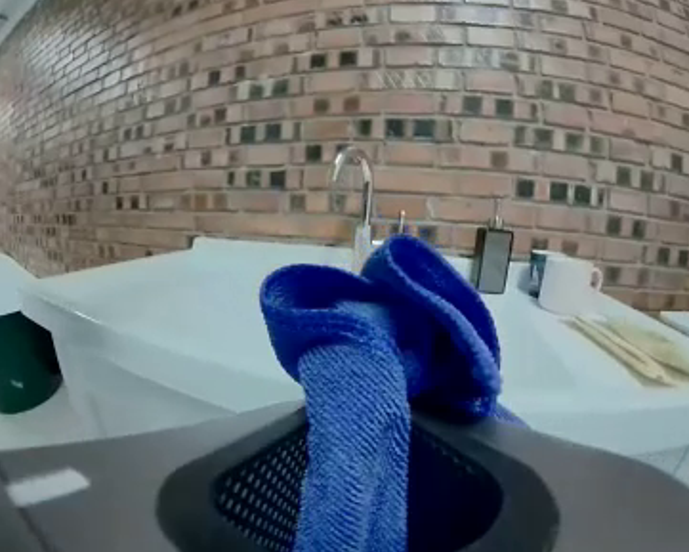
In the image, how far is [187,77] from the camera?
0.723 metres

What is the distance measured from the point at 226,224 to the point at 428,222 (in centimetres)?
54.4

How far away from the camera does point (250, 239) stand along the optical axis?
0.765 metres

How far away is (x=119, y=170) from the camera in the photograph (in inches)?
34.16

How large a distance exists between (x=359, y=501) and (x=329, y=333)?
2.02 inches

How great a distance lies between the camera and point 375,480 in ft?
0.243

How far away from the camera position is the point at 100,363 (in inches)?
14.14

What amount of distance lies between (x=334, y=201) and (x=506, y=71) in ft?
1.673

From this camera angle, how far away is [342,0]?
0.566m

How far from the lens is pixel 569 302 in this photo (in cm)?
40.5

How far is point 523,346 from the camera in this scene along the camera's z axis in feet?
0.974

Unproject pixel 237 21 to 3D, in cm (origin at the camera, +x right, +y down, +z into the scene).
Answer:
(-32.2, -72.9, 64.7)

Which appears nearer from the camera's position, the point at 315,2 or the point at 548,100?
the point at 548,100

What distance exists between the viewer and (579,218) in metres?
0.534

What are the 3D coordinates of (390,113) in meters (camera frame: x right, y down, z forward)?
(0.103, -0.373, 0.603)

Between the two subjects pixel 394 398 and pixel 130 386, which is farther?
pixel 130 386

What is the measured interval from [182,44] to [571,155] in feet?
3.788

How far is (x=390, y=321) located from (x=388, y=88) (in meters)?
0.675

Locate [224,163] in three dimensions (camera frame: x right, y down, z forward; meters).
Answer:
(-0.337, -0.309, 0.744)

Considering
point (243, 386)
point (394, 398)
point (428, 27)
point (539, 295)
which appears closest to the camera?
point (394, 398)

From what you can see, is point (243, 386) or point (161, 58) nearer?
point (243, 386)

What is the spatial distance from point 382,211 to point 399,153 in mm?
138

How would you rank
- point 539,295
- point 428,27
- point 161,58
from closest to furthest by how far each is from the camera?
point 539,295, point 428,27, point 161,58
